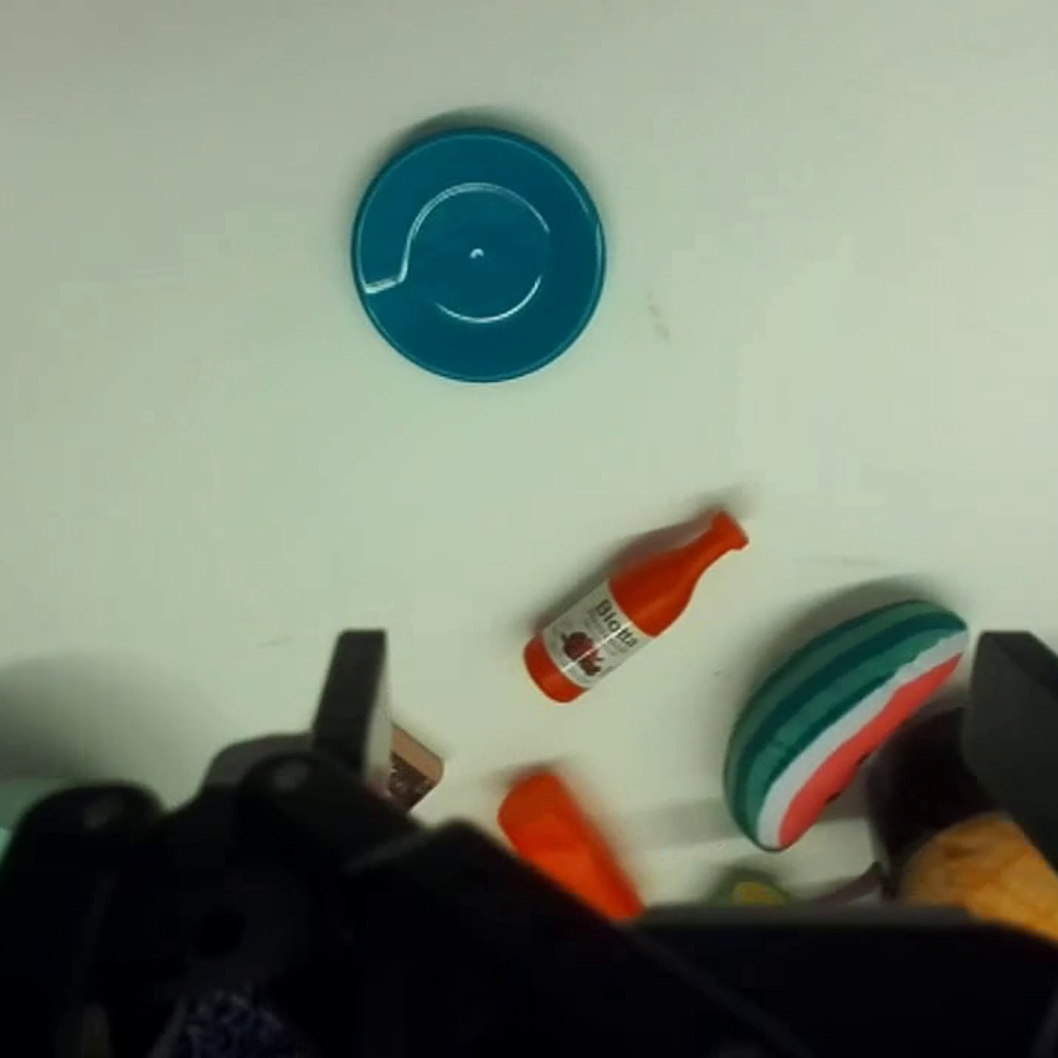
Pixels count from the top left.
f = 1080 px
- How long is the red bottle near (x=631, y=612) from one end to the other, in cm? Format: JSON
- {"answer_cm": 11.0}
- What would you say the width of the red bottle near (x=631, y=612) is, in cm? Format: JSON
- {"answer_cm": 3.4}
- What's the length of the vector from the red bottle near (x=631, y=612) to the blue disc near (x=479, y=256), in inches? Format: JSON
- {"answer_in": 6.2}
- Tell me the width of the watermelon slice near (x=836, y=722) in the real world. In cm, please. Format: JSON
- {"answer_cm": 5.2}
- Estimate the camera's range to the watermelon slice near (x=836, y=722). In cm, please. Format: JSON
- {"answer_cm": 45.0}
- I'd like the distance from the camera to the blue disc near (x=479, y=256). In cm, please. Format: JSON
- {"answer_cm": 42.8}
